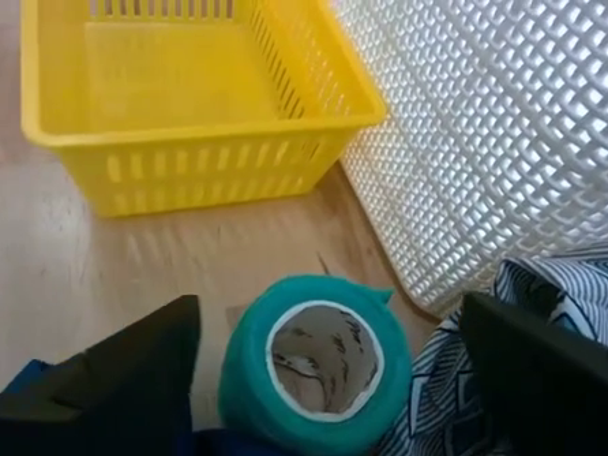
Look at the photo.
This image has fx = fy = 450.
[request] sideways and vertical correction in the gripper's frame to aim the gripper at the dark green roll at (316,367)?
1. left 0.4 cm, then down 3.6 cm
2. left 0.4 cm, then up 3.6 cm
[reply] 1.
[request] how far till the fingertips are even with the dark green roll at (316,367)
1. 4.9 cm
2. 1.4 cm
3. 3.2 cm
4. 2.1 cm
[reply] 3.
